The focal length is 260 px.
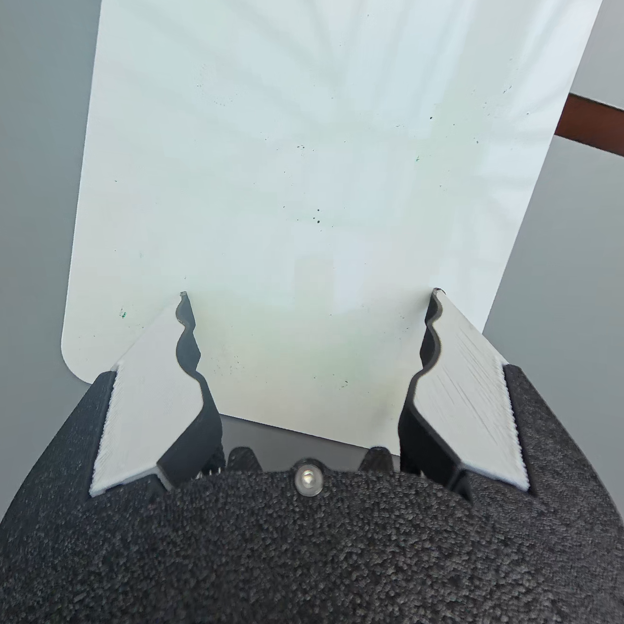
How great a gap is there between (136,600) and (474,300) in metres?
0.167

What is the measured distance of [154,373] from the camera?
8.0 cm

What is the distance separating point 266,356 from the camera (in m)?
0.152

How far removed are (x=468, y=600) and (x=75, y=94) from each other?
0.230 meters

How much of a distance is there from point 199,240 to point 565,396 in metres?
0.229

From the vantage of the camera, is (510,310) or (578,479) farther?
(510,310)

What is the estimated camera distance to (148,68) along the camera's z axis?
0.428 feet

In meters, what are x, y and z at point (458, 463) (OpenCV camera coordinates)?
(0.033, 0.034, 0.058)

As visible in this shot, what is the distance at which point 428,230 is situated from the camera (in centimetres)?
14.1

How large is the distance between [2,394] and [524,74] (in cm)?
33.7

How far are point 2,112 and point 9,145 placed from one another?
1.6 centimetres

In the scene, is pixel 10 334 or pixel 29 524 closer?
pixel 29 524

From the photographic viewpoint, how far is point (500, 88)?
0.432ft

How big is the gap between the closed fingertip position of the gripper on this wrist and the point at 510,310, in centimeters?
11.3

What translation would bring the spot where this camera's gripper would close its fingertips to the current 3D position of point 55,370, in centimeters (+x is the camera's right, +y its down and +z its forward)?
(-15.1, 4.9, 0.2)

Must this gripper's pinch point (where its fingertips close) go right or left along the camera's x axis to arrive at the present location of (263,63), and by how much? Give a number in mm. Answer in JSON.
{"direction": "left", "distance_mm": 24}

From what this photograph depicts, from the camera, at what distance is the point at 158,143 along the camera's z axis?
0.136m

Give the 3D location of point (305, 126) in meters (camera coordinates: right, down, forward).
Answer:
(-0.003, -0.095, 0.134)

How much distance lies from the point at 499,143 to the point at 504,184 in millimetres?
20

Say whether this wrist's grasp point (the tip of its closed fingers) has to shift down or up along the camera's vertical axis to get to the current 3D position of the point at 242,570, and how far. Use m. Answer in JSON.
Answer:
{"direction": "down", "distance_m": 0.055}

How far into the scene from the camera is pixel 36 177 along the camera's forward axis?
13.9cm

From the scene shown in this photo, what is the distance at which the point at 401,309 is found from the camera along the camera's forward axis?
14.7 centimetres

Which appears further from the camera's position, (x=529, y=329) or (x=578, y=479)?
(x=529, y=329)

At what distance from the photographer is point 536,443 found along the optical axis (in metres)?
0.062

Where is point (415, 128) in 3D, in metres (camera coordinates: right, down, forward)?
(0.053, -0.094, 0.134)
